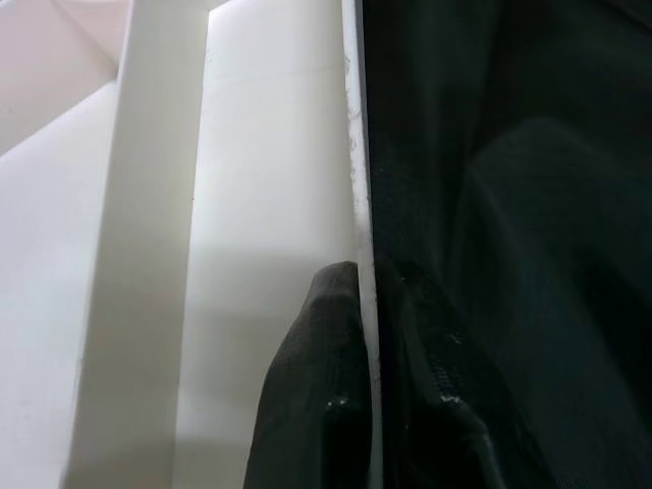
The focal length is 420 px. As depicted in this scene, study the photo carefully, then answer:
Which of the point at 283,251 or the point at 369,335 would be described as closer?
the point at 369,335

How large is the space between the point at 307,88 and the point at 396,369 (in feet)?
0.485

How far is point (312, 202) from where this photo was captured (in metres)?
0.166

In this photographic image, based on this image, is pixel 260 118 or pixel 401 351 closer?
pixel 401 351

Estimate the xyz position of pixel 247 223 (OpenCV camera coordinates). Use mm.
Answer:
(-35, -9, 176)

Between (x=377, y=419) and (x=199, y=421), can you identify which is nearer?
(x=377, y=419)

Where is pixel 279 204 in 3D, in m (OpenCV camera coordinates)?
(-0.021, -0.017, 0.175)

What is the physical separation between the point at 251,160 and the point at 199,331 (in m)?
0.081

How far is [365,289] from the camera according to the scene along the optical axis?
0.078 metres

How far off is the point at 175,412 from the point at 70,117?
19.8 centimetres

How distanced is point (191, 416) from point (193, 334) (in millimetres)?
29

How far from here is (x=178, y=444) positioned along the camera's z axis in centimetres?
14.4

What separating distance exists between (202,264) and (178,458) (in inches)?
2.86

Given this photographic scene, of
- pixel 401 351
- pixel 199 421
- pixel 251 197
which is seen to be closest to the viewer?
pixel 401 351

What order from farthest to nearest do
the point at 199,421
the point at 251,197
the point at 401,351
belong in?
the point at 251,197, the point at 199,421, the point at 401,351

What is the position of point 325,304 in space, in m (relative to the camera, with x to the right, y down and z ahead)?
(-0.001, 0.011, 0.074)

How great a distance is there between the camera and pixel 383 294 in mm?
75

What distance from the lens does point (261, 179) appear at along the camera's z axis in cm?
18.5

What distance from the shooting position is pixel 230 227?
178mm

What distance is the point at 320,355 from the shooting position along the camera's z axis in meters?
0.064

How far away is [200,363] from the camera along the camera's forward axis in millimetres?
154

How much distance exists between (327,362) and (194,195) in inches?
5.92

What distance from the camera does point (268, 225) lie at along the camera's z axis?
0.172 metres
